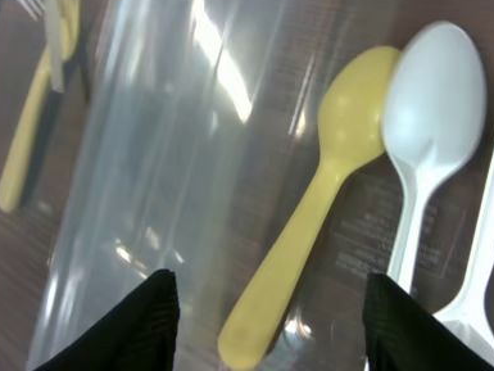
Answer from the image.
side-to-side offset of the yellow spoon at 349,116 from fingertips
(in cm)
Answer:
3.3 centimetres right
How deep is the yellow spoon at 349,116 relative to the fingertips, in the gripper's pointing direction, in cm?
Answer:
~9.3 centimetres
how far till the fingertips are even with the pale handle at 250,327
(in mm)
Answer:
~66 millimetres
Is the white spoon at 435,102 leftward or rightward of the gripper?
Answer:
Right
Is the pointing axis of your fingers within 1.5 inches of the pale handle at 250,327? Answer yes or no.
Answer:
No
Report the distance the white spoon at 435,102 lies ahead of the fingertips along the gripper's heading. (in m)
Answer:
~0.079 metres
